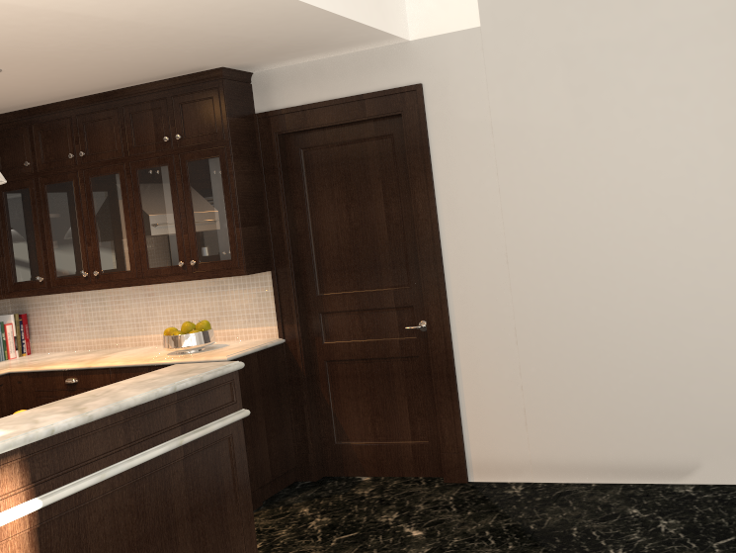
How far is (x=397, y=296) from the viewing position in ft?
17.4

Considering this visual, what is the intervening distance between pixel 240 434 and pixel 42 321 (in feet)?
11.8

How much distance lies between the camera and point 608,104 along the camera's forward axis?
455cm

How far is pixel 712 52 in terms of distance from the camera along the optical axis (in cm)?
429

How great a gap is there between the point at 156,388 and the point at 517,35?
2873 mm

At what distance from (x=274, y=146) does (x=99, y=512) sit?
314 cm

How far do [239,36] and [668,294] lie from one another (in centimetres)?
260

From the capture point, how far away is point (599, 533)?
4085 mm

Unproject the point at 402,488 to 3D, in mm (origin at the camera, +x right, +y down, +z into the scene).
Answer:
(207, 1236, 5191)

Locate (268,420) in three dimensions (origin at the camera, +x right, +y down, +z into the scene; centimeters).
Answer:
(-60, 87, 538)

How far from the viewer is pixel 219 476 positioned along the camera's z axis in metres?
3.27

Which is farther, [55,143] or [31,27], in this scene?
[55,143]

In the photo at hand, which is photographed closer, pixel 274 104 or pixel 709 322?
pixel 709 322

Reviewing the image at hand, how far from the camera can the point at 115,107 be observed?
5.61 meters

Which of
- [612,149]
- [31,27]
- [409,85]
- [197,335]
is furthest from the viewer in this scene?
[197,335]

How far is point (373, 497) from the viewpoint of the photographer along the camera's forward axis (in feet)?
16.7

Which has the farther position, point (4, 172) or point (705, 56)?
point (4, 172)

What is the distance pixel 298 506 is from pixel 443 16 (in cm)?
292

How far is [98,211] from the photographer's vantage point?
5.76 meters

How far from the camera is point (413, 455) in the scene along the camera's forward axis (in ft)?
17.6

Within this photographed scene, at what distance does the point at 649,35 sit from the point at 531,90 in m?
0.68

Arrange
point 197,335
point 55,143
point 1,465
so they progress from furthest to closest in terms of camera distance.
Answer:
point 55,143 > point 197,335 > point 1,465

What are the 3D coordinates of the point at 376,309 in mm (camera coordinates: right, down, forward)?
(57, 198, 5375)
